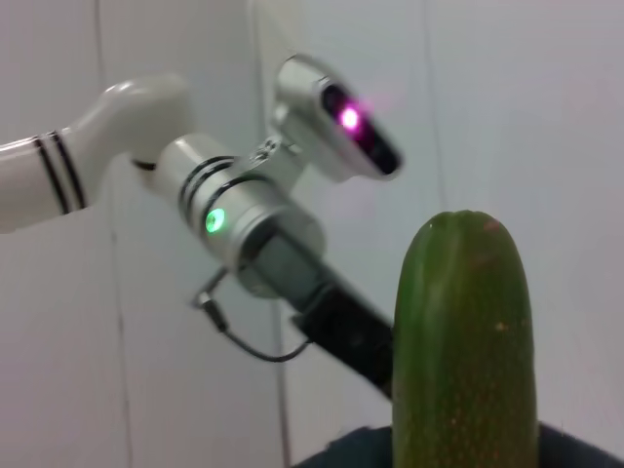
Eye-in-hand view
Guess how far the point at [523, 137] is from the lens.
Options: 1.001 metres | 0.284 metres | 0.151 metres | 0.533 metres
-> 0.533 metres
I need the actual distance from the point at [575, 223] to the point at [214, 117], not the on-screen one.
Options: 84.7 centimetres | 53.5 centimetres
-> 84.7 centimetres
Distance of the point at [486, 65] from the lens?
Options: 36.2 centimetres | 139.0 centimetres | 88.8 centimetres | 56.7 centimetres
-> 56.7 centimetres
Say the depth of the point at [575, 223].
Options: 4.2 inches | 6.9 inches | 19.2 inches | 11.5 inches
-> 19.2 inches
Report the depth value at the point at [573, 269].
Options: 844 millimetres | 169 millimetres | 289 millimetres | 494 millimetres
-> 494 millimetres
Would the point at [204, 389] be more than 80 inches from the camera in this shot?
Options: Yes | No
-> No
